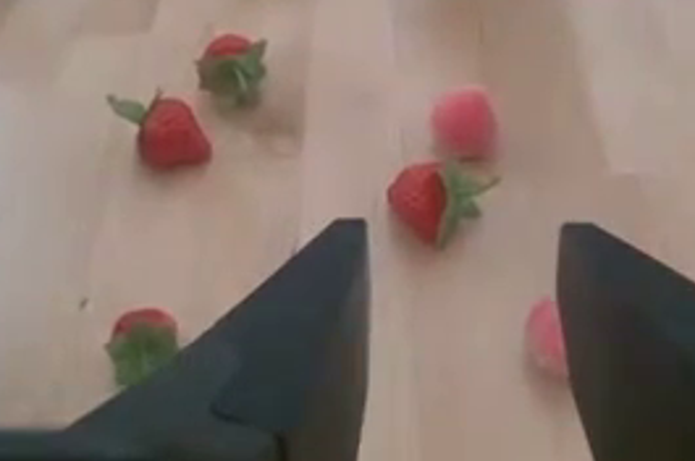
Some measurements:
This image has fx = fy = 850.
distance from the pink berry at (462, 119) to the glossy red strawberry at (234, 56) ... 0.121 meters.
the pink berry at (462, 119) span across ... 0.030 meters.
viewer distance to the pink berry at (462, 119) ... 0.392 meters.
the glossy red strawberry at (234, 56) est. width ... 0.034 meters.
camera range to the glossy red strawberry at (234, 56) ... 0.428 meters.
